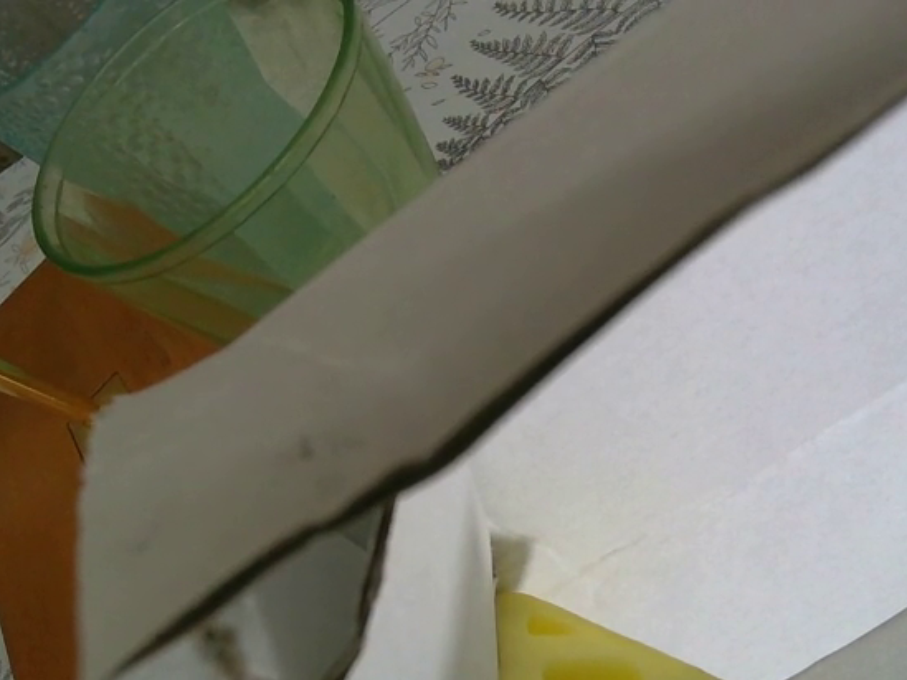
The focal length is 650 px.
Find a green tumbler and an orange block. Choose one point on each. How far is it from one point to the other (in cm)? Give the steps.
Green tumbler: pixel (210, 149), depth ≈ 17.3 cm
Orange block: pixel (25, 495), depth ≈ 21.7 cm
Gap in the image plane ≈ 13.0 cm
Depth gap = 21.7 - 17.3 = 4.4 cm
Total distance = √(gap in the image plane² + depth gap²) = √(13.0² + 4.4²) = 13.7 cm
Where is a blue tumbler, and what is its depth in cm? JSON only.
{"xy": [9, 51], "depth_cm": 16.3}
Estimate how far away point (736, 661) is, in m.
0.124
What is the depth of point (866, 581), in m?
0.124
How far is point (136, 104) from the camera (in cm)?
15.6
